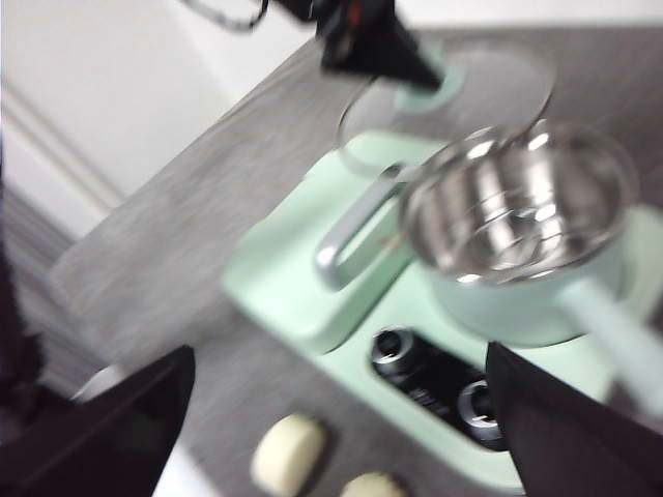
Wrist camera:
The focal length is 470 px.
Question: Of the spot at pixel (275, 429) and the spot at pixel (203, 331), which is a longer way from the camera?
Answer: the spot at pixel (203, 331)

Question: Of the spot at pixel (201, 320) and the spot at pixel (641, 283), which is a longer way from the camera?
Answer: the spot at pixel (201, 320)

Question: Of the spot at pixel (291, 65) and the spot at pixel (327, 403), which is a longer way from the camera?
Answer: the spot at pixel (291, 65)

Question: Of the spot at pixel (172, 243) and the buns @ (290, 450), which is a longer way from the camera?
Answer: the spot at pixel (172, 243)

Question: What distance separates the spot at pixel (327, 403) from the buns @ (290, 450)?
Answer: 0.064 metres

